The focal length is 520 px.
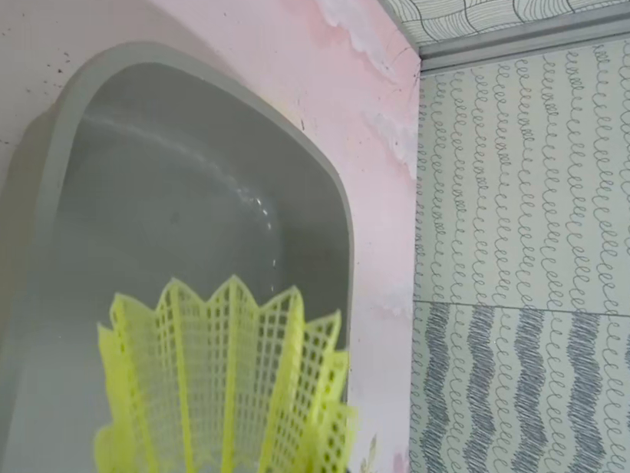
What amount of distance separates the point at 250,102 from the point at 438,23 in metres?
0.553

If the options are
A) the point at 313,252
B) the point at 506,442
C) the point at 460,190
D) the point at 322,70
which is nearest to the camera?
the point at 313,252

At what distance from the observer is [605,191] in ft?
2.297

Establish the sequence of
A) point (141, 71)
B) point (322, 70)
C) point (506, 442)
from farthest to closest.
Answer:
1. point (506, 442)
2. point (322, 70)
3. point (141, 71)

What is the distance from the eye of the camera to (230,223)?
0.346 metres

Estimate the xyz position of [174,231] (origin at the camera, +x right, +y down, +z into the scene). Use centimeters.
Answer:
(-8.6, -0.3, 30.0)

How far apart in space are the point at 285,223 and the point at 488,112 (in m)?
0.493

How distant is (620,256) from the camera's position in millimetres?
684

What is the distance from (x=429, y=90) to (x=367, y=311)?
398 millimetres

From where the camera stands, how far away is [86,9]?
0.245 meters

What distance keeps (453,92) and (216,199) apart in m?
0.567

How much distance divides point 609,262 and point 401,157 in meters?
0.267

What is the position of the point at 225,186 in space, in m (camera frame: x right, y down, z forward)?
(-0.062, -0.032, 0.340)

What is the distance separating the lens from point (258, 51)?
1.270 ft

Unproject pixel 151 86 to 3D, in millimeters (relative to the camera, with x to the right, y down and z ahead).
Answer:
(-78, -67, 232)

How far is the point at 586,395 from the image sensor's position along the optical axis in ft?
2.229

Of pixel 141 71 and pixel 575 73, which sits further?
pixel 575 73

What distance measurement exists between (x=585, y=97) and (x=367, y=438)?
48.9 cm

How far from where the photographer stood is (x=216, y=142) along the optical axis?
308 millimetres

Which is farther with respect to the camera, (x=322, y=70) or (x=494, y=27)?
(x=494, y=27)

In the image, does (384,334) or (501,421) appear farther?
(501,421)

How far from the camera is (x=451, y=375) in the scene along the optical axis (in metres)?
0.750

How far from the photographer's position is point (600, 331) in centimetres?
68.2
